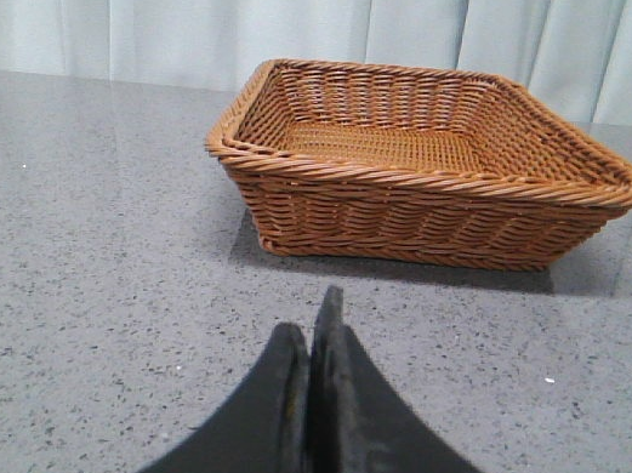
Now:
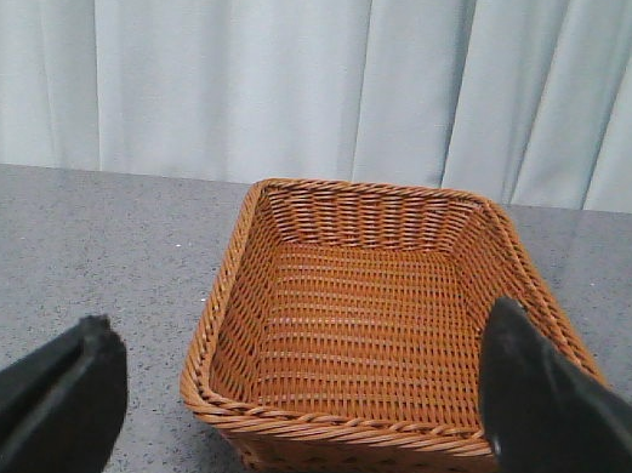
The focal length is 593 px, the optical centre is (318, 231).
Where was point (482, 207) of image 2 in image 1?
[496, 83]
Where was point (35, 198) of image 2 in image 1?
[47, 92]
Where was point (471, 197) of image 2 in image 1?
[484, 75]
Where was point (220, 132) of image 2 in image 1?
[230, 39]
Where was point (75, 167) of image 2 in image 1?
[86, 76]
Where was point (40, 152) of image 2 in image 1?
[51, 58]
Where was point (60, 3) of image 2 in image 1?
out of view
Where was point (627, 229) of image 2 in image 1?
out of view
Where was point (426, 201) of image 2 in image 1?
[439, 82]
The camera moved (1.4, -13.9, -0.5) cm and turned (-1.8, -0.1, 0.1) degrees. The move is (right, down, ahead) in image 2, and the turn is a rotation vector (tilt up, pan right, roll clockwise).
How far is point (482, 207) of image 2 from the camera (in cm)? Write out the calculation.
Match in image 1: (496, 83)
Lens distortion: small
Without the rotation = (496, 83) rotated by (1.8, 0.1, -0.1) degrees = (498, 63)
Shift in y = 63 − 207 = -144 px
Pixels from centre = 63 − 231 = -168 px
Depth = (focal length × move down − pixels from centre × move ahead) / shift = (593 × (-13.9) − (-168) × (-0.5)) / (-144) = (-8242.7 − 84) / (-144) = -8326.7 / (-144) = 57.8 cm
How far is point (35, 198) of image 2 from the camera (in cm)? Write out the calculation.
Match in image 1: (47, 92)
Lens distortion: small
Without the rotation = (47, 92) rotated by (1.8, 0.1, -0.1) degrees = (46, 73)
Shift in y = 73 − 198 = -125 px
Pixels from centre = 73 − 231 = -158 px
Depth = (focal length × move down − pixels from centre × move ahead) / shift = (593 × (-13.9) − (-158) × (-0.5)) / (-125) = (-8242.7 − 79) / (-125) = -8321.7 / (-125) = 66.6 cm
